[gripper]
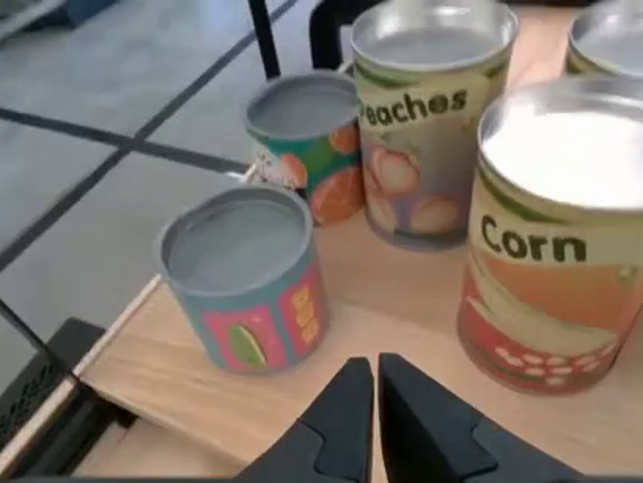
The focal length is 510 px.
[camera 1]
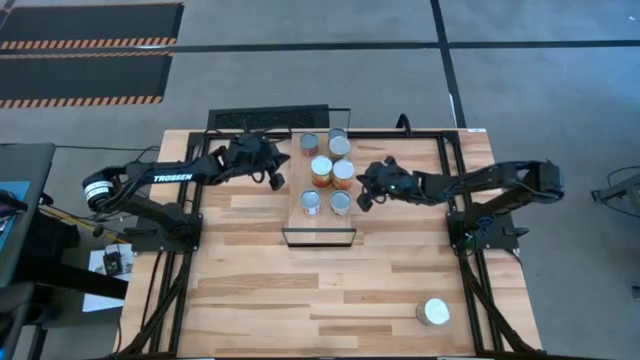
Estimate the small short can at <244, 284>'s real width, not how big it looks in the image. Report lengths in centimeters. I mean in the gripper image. 5.6 cm wide.
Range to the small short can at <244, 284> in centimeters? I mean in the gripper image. About 20.3 cm.
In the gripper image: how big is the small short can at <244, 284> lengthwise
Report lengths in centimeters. Best guess, 8.2 cm.
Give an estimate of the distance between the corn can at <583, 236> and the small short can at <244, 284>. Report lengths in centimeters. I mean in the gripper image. ~12.1 cm
